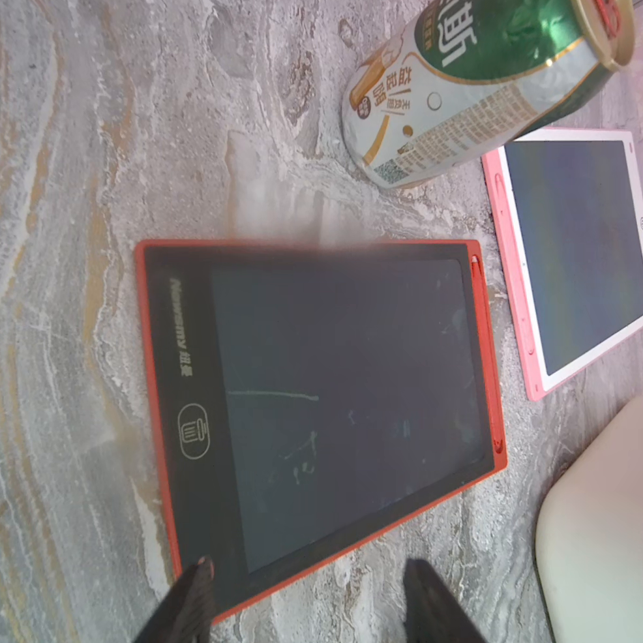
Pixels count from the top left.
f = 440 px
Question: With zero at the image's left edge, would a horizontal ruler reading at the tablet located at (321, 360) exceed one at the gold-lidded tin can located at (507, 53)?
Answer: No

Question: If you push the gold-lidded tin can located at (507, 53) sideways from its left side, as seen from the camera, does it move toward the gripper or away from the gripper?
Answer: Away from the gripper

